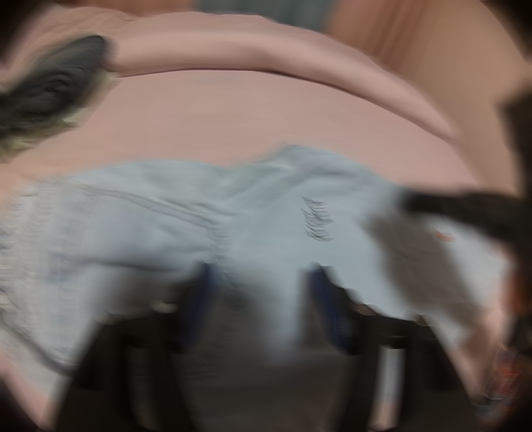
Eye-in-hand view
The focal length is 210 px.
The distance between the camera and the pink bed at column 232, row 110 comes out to 183 mm.
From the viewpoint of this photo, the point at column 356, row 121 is 247 mm away.
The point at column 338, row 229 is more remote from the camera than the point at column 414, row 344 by 99 mm.
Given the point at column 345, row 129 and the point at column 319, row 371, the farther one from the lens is the point at column 345, row 129.
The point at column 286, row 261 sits 120 mm from the camera.
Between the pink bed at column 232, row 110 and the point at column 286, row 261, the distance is 154 mm.
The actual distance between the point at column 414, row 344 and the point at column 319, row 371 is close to 66 mm.
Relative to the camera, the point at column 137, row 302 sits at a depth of 94 mm.
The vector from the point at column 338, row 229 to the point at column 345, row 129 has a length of 145 mm.
